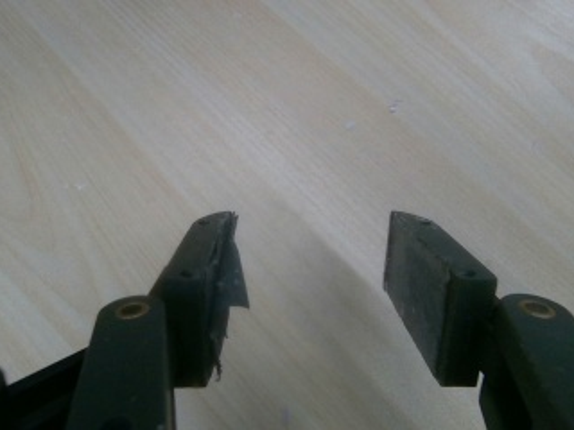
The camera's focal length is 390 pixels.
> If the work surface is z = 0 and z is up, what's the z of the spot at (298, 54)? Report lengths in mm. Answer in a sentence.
Measured up from the work surface, the spot at (298, 54) is at 0 mm.
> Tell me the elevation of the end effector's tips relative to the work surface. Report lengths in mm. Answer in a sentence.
The fingertips are 28 mm off the work surface.
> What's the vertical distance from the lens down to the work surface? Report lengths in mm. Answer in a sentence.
The lens's height over the work surface is 137 mm.
